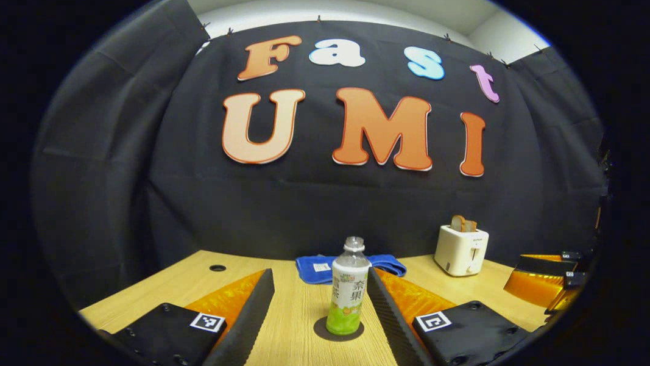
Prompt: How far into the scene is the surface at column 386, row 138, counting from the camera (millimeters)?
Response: 611

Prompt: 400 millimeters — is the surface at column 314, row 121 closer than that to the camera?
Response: no

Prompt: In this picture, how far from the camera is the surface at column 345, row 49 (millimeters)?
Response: 627

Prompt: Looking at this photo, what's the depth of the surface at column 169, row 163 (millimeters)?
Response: 551

